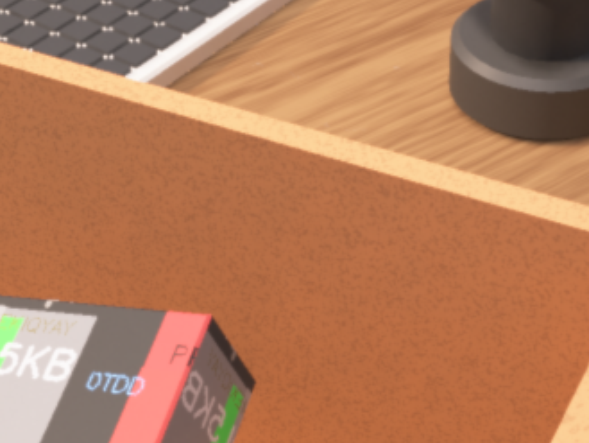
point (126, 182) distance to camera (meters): 0.41
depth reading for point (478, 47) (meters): 0.65
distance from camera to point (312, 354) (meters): 0.42
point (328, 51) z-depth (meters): 0.72
